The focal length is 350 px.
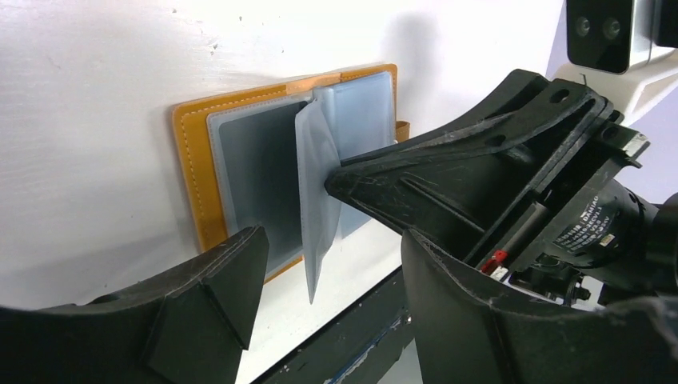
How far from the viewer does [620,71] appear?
0.539 ft

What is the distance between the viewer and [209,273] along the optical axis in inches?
3.60

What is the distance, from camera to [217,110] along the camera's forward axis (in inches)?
5.70

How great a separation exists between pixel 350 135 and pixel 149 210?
11.4cm

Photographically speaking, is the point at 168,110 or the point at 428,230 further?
the point at 428,230

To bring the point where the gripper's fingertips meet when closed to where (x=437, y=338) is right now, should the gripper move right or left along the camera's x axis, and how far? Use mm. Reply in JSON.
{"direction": "right", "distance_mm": 28}

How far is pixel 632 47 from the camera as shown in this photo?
15.6cm

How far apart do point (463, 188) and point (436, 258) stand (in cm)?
7.4

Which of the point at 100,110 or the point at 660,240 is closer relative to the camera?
the point at 100,110

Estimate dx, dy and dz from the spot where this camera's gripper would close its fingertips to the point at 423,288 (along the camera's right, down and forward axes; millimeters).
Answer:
(28, 11, -48)

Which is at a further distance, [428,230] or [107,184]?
[428,230]

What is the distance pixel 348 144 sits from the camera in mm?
206

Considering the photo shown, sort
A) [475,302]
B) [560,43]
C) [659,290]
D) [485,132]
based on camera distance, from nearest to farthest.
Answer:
[475,302] → [485,132] → [659,290] → [560,43]

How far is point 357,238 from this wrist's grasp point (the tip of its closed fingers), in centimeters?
12.0

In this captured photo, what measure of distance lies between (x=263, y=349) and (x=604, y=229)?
0.203 metres

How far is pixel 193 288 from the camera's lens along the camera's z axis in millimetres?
81

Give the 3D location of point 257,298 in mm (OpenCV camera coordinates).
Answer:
(-33, 39, 133)

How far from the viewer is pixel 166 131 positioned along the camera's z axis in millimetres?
133

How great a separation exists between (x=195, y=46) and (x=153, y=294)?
3.88 inches

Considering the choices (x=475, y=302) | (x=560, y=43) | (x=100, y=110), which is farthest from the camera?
(x=560, y=43)

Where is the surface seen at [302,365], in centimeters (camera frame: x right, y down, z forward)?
(-3.1, 12.5, 25.6)

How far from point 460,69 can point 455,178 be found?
20.6 centimetres

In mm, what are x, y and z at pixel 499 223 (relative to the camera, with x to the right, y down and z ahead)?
(73, 13, 163)

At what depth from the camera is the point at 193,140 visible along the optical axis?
13.9cm

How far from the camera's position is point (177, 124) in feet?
0.436

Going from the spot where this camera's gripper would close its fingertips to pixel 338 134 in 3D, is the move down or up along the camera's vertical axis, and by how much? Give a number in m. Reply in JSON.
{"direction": "up", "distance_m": 0.051}
